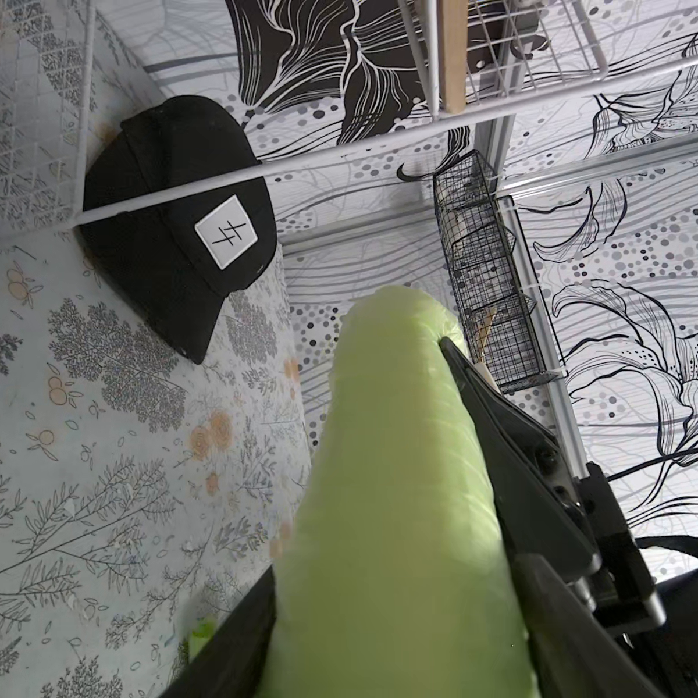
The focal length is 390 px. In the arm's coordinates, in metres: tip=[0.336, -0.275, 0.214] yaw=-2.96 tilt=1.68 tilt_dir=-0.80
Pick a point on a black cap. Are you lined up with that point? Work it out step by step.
Black cap: at (187, 250)
Where the gripper would land, going straight down: left of the picture
Gap right in the picture ≈ -0.200 m (as if seen from straight overhead; perspective puts the point's pixel right of the landing spot)
Gap up in the picture ≈ 0.231 m
Picture right, in the arm's axes = (cos(yaw), sin(yaw)) = (cos(-2.96), sin(-2.96)) = (-0.984, -0.181)
Picture up, in the arm's axes = (-sin(yaw), cos(yaw)) = (0.181, -0.984)
Move = gap right · picture right + gap up · picture up = -0.200 · (-0.984, -0.181) + 0.231 · (0.181, -0.984) = (0.239, -0.191) m
Goal = tip + move = (0.336, -0.275) + (0.239, -0.191) = (0.575, -0.466) m
Length of the move = √(0.239² + (-0.191)²) = 0.306 m
Lined up (within 0.02 m)? 0.306 ≥ 0.02, so no
